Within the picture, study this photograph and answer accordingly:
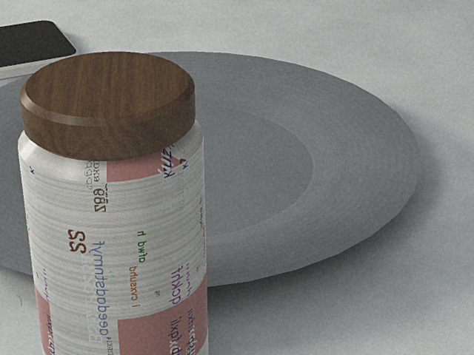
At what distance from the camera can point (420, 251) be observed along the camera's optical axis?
0.468 meters

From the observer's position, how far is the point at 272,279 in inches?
17.69

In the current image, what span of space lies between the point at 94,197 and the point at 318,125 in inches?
10.02

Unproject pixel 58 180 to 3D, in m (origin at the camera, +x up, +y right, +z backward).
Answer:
(-0.001, -0.055, -0.325)

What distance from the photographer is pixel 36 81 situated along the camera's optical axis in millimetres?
339

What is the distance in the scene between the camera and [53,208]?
33.2cm

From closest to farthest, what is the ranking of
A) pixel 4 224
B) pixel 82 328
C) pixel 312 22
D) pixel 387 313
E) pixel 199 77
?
pixel 82 328 → pixel 387 313 → pixel 4 224 → pixel 199 77 → pixel 312 22

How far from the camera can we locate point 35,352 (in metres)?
0.407

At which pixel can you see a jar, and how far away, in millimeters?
(115, 205), 326 millimeters

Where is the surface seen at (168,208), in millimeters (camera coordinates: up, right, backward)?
(-10, -22, -335)

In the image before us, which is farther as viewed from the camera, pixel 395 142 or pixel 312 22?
pixel 312 22

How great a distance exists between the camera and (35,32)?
682mm

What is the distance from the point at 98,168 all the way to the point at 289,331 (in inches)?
5.17

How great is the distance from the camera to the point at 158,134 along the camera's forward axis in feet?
1.061

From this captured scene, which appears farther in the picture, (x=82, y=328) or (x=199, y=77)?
(x=199, y=77)

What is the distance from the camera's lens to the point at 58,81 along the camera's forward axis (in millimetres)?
339

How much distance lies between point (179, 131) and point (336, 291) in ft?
0.462
